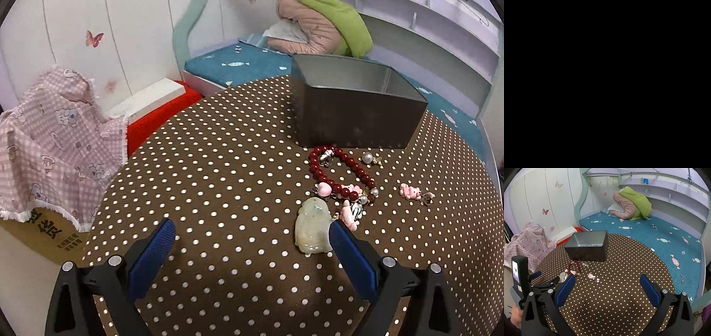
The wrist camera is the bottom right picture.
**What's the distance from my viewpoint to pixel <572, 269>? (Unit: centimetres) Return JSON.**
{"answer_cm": 26.2}

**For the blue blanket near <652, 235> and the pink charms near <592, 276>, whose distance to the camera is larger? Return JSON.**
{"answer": "blue blanket"}

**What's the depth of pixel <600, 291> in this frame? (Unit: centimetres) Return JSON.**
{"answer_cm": 19.7}

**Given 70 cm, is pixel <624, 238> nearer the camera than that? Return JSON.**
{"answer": true}

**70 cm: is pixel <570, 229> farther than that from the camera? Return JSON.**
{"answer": true}

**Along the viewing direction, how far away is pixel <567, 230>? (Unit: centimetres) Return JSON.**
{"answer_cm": 125.1}

